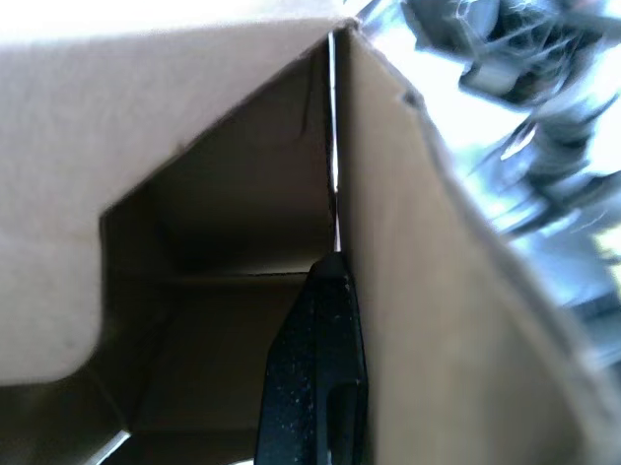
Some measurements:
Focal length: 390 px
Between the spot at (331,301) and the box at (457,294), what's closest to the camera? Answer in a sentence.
Comparing the spot at (331,301) with the box at (457,294), the nearer to the camera is the box at (457,294).
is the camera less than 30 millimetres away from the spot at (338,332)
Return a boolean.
False
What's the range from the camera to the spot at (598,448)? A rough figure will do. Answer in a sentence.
The spot at (598,448) sits 29 millimetres from the camera.
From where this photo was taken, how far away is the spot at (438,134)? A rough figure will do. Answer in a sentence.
The spot at (438,134) appears at a camera distance of 51 millimetres.
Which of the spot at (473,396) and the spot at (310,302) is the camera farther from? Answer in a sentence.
Between the spot at (473,396) and the spot at (310,302), the greater distance from the camera belongs to the spot at (310,302).
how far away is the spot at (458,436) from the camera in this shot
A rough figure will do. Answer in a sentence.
Relative to the camera, the spot at (458,436) sits at a depth of 44 millimetres.
